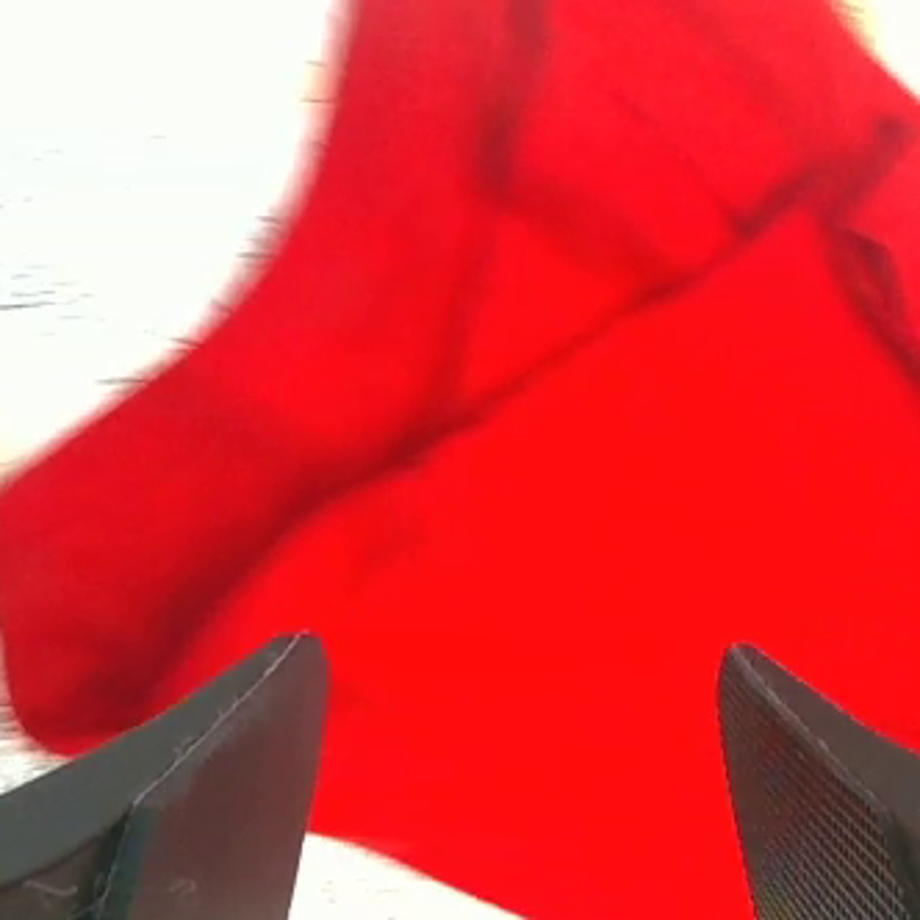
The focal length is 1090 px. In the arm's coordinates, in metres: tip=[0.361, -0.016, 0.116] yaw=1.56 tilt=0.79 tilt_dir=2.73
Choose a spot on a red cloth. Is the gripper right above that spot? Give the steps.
Red cloth: at (644, 353)
Spot straight below the gripper: (347, 547)
Offset right in the picture ≈ 0.073 m
Offset up in the picture ≈ 0.044 m
Picture right, in the arm's axes = (cos(yaw), sin(yaw)) = (cos(1.56), sin(1.56)) = (0.011, 1.000)
Picture up, in the arm's axes = (-sin(yaw), cos(yaw)) = (-1.000, 0.011)
Move = offset right × picture right + offset up × picture up = 0.073 × (0.011, 1.000) + 0.044 × (-1.000, 0.011) = (-0.043, 0.073) m
Target = tip + move = (0.361, -0.016) + (-0.043, 0.073) = (0.318, 0.057) m
Distance to move = √((-0.043)² + 0.073²) = 0.085 m
Lined up (within 0.02 m)? 0.085 ≥ 0.02, so no
